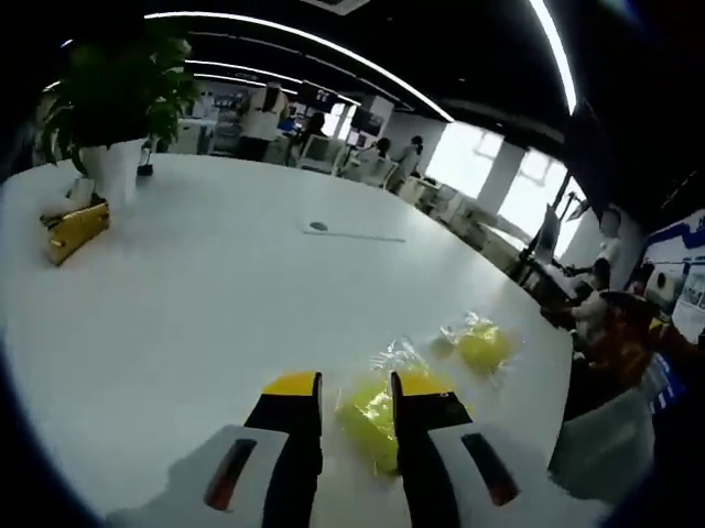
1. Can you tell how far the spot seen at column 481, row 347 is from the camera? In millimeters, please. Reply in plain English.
270 mm from the camera.
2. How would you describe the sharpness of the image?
Somewhat soft and blurry.
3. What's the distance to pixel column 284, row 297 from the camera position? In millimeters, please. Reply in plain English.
That's 272 mm.
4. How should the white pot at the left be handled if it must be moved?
It should be held firmly and kept upright so that it does not tip over.
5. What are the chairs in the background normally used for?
They are normally used for sitting on.
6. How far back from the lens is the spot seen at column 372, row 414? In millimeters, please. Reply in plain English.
About 146 mm from the camera.
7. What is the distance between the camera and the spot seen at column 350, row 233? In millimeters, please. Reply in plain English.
It's 518 mm away.
